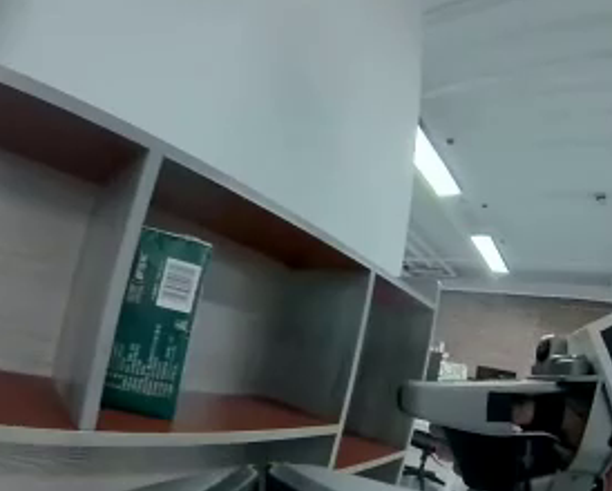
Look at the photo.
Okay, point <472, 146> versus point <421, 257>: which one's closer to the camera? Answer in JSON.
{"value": "point <472, 146>"}
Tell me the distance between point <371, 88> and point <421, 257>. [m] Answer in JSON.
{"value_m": 3.99}
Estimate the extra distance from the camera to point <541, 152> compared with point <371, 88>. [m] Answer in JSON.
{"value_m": 1.63}
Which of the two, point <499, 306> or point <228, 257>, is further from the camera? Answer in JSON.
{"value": "point <499, 306>"}
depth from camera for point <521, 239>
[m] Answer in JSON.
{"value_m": 3.71}
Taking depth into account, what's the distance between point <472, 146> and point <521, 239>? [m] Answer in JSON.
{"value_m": 1.79}
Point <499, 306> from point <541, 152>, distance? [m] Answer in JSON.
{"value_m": 2.66}
